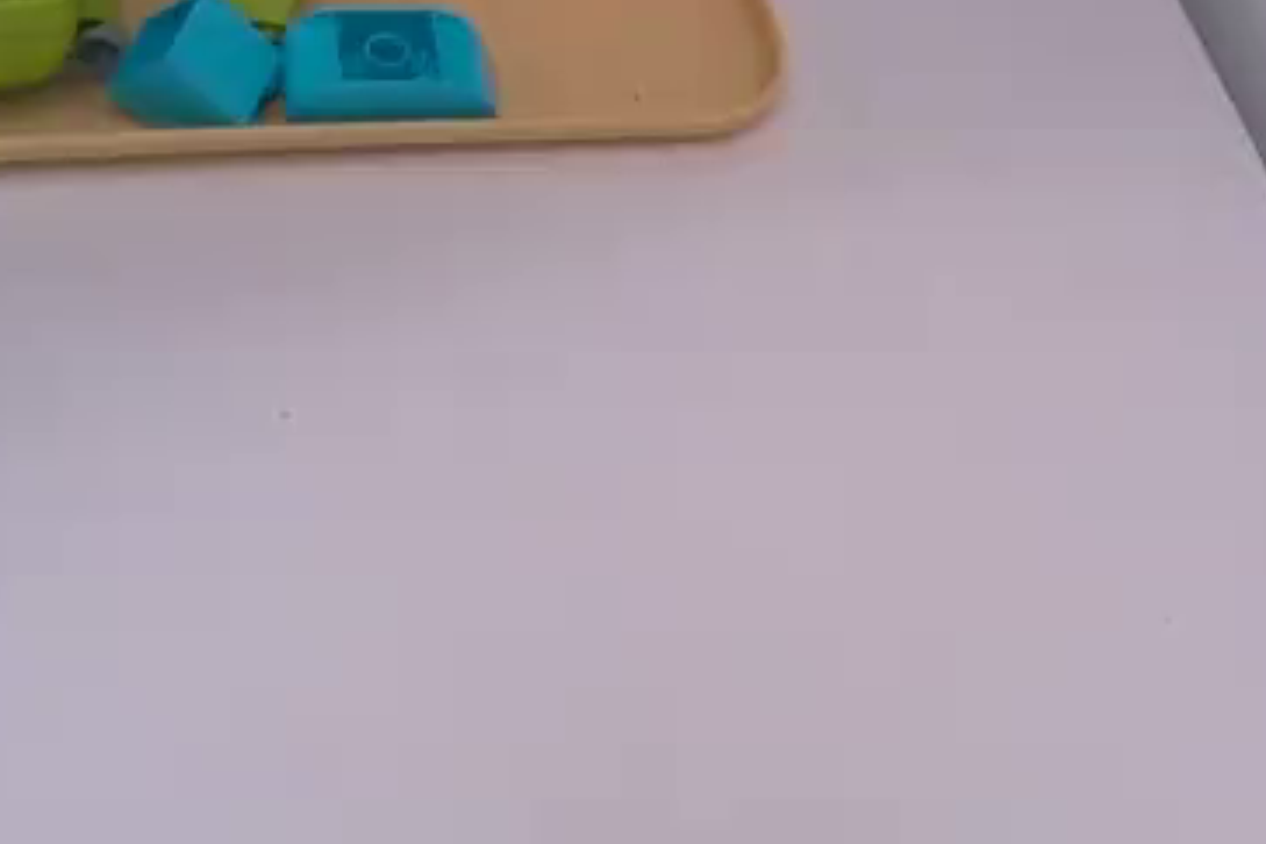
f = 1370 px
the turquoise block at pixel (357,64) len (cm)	5.9
